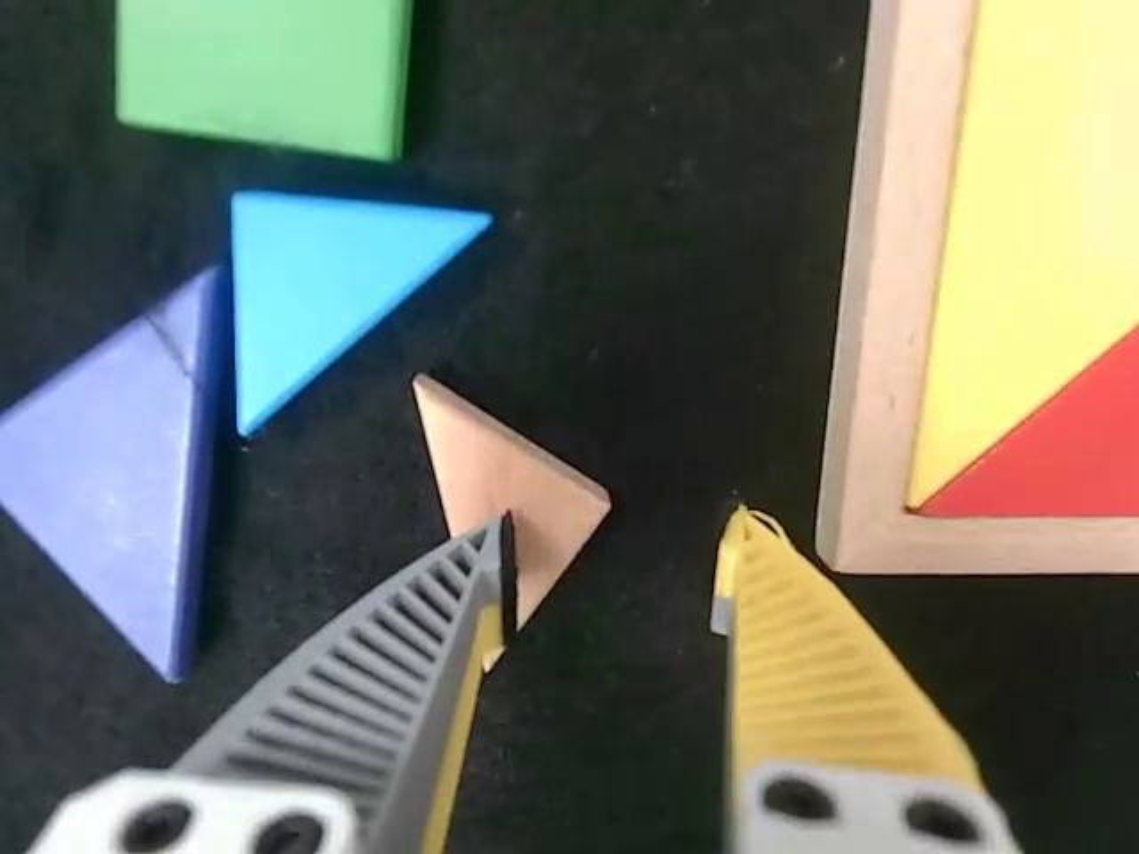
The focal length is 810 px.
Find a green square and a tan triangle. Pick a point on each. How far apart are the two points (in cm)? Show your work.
Green square: at (274, 72), depth ≈ 10.1 cm
Tan triangle: at (492, 472), depth ≈ 11.9 cm
Gap across the image ≈ 5.7 cm
Depth gap = 11.9 - 10.1 = 1.8 cm
Distance = √(gap across the image² + depth gap²) = √(5.7² + 1.8²) = 6.0 cm
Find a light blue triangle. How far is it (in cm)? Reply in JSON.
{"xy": [323, 265], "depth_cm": 10.7}
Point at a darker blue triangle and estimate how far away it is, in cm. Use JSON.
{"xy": [109, 445], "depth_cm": 11.3}
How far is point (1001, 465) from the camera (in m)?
0.12
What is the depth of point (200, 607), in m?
0.13
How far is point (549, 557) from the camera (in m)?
0.12
